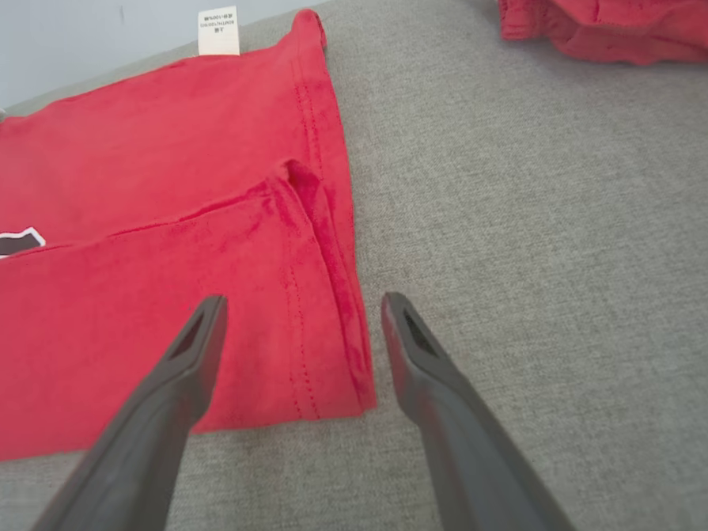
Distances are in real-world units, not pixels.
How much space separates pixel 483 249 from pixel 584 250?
0.03 meters

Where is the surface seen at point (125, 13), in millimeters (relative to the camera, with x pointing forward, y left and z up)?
(418, 249, 276)

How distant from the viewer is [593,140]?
0.557ft

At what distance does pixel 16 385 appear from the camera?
136mm

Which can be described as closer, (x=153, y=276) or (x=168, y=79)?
(x=153, y=276)

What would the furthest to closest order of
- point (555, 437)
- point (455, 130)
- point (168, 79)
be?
point (168, 79), point (455, 130), point (555, 437)

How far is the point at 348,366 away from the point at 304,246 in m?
0.05

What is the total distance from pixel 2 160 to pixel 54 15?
11.15 inches

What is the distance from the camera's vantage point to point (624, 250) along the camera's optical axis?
139mm

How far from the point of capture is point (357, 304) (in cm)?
14.0

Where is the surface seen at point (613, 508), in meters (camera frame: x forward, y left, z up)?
(0.100, -0.067, -0.062)

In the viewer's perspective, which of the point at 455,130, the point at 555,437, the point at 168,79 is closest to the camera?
the point at 555,437

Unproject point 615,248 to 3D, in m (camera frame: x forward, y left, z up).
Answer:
(0.140, -0.088, 0.005)

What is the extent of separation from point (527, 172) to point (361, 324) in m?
0.09

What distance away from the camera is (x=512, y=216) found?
15.2 centimetres

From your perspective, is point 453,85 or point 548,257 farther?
point 453,85

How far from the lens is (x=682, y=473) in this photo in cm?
10.2

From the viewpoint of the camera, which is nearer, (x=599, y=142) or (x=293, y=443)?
(x=293, y=443)

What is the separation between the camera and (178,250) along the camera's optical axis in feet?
0.53

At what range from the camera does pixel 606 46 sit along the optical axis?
185mm

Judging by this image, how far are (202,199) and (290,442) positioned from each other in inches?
4.64

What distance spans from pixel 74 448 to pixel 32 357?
0.05 m

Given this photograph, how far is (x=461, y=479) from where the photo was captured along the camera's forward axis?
0.203 ft
